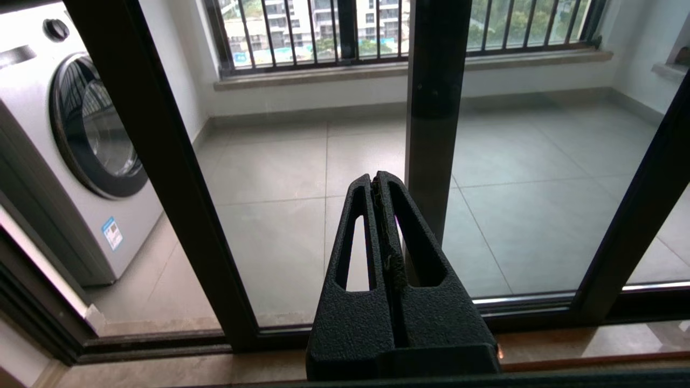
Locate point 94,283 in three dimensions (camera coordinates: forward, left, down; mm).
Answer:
(1147, 834, 285)

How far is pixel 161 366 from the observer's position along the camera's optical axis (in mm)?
937

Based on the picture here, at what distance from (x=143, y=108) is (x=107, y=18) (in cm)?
13.0

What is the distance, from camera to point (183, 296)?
115.8 centimetres

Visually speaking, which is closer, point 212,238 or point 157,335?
point 212,238

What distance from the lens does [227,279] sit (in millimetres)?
798

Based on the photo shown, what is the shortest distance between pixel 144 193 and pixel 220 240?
74.5cm

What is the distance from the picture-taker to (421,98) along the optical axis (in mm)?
581

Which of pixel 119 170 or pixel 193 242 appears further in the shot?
pixel 119 170

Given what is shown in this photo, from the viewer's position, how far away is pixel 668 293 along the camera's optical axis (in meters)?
0.978

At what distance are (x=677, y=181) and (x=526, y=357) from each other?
55.8 centimetres

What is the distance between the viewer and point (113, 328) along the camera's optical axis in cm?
102.8

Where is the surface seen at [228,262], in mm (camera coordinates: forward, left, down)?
(763, 257, 141)

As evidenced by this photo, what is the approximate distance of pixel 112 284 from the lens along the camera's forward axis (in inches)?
47.30

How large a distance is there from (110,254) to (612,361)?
1.502 metres

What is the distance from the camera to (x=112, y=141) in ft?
3.674

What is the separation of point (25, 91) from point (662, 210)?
1499 mm

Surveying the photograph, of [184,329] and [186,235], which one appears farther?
[184,329]

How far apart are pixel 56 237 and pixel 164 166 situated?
2.251ft

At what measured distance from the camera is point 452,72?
0.552m

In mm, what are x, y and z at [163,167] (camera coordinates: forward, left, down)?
(610, 321, -53)
